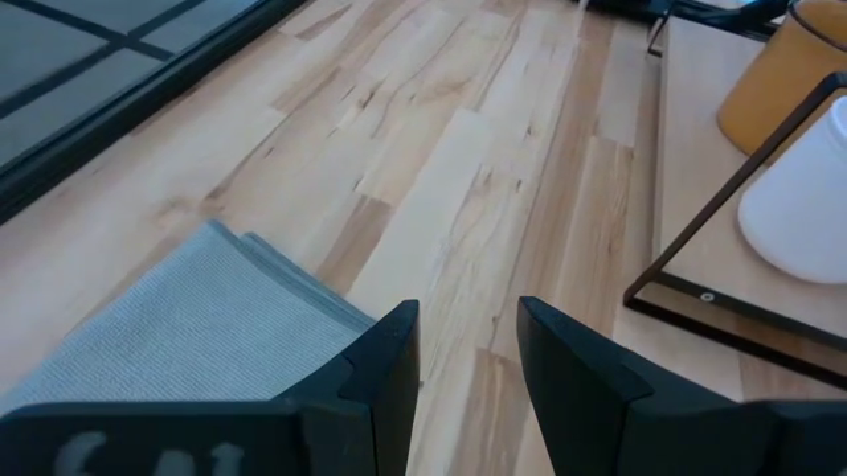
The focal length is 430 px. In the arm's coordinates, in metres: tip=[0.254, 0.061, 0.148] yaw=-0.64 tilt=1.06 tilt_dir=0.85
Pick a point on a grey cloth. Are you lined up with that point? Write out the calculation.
Grey cloth: at (221, 328)
Going straight down, the gripper lands at: (405, 467)
Gap right in the image ≈ -0.109 m
Gap up in the image ≈ 0.062 m
Image right, in the arm's axes = (cos(yaw), sin(yaw)) = (cos(-0.64), sin(-0.64)) = (0.802, -0.597)
Image up, in the arm's axes = (-sin(yaw), cos(yaw)) = (0.597, 0.802)
Move = gap right × image right + gap up × image up = -0.109 × (0.802, -0.597) + 0.062 × (0.597, 0.802) = (-0.050, 0.115) m
New position = tip + move = (0.254, 0.061) + (-0.050, 0.115) = (0.204, 0.176) m
Distance to move = √((-0.050)² + 0.115²) = 0.125 m
Lined up (within 0.02 m)? 0.125 ≥ 0.02, so no
